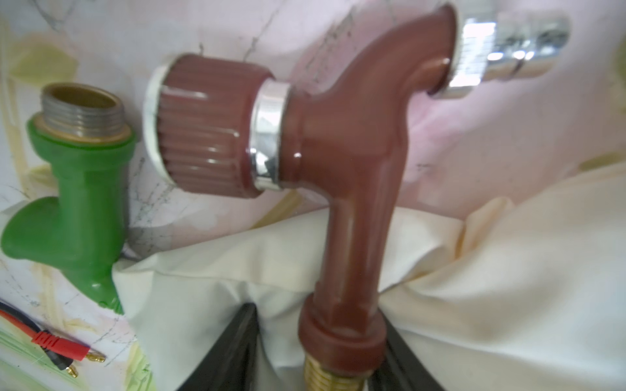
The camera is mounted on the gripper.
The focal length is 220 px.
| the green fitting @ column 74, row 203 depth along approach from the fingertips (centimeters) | 1.1 |
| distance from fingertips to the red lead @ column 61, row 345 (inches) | 7.8 |
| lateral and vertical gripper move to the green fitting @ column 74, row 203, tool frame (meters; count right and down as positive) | [-0.091, -0.046] |
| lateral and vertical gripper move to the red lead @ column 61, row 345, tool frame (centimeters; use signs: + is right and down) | [-17.9, 7.8] |
